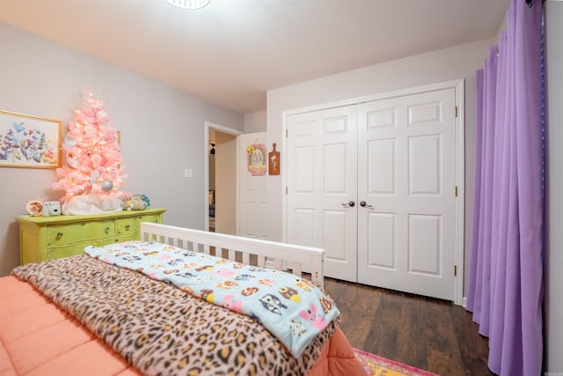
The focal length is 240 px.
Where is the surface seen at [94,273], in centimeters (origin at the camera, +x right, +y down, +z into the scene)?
(-93, 42, 119)

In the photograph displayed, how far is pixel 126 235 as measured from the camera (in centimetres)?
236

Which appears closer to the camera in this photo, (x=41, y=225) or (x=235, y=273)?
(x=235, y=273)

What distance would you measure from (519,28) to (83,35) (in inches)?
122

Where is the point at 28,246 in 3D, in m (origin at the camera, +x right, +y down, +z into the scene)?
(-2.03, 0.47, 1.93)

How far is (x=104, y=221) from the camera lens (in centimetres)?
219

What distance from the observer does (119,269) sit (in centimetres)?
127

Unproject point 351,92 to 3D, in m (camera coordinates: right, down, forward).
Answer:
(0.79, -1.09, 2.72)

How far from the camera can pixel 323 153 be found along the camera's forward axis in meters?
2.90

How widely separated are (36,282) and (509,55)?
2.65 meters

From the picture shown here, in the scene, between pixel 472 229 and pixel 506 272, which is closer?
pixel 506 272

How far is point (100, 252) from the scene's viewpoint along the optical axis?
150 cm

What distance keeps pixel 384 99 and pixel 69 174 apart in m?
3.09

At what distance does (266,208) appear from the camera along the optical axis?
4031mm

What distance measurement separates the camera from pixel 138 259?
1.37 metres

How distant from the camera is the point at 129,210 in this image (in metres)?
2.49

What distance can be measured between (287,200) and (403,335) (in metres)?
1.86

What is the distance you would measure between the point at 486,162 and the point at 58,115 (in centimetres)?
362

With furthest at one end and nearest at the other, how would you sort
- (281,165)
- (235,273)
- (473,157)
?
(281,165)
(473,157)
(235,273)

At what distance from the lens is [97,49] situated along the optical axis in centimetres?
232

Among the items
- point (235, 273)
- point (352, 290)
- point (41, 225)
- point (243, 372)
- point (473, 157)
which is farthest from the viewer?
point (352, 290)

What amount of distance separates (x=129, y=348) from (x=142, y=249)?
100cm
